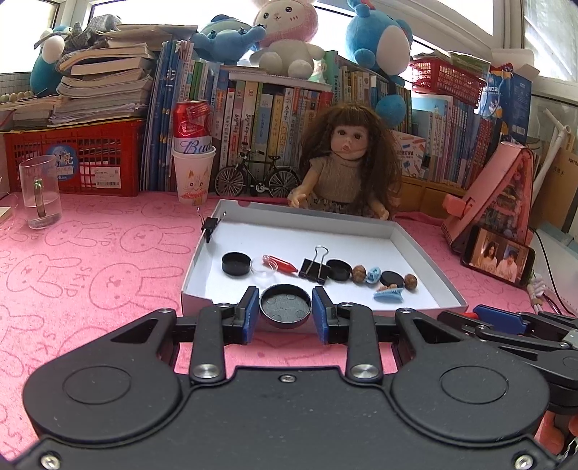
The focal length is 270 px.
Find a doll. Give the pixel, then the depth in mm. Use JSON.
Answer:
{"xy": [346, 170], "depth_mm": 462}

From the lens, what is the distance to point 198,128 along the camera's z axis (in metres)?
0.391

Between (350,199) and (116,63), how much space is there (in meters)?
0.498

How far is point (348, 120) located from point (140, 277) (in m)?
0.381

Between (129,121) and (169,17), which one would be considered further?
(169,17)

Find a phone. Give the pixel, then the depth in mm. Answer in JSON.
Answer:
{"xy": [498, 258], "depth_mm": 384}

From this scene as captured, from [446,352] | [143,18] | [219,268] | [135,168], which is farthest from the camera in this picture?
[143,18]

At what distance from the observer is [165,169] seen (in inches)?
18.55

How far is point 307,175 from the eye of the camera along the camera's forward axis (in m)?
0.480

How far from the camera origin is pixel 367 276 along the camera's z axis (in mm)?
320

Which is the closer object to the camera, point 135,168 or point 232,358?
point 232,358

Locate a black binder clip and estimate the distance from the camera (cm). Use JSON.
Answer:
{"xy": [315, 269], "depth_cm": 31.1}

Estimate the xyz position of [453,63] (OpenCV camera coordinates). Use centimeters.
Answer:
(40.6, -40.2, 47.2)

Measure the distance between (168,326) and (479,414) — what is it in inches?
3.69

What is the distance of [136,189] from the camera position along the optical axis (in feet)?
1.489

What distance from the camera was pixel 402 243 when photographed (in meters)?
0.411

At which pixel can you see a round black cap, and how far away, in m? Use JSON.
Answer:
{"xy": [285, 307], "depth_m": 0.159}

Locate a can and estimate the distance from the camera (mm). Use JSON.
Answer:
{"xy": [192, 128], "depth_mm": 386}

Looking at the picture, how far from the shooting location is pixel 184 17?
0.506 m

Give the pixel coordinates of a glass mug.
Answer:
[39, 191]

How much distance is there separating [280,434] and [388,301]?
0.936ft

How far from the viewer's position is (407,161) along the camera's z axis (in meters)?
0.557

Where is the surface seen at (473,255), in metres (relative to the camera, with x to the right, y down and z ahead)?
(0.338, 0.051, 0.403)
